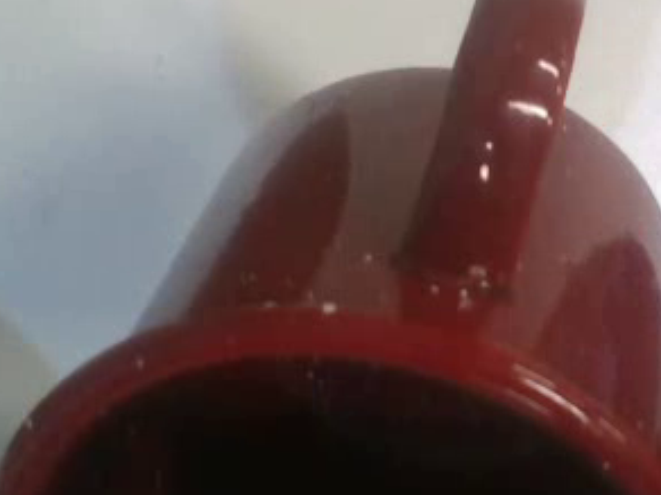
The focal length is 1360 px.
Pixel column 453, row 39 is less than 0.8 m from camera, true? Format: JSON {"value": true}
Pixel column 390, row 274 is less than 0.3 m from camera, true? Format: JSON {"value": true}
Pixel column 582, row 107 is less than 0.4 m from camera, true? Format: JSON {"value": true}
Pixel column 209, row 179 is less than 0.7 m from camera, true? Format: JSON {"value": true}
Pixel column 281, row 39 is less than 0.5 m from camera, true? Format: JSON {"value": true}
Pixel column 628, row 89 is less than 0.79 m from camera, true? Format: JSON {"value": true}
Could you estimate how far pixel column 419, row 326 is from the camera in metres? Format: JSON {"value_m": 0.135}
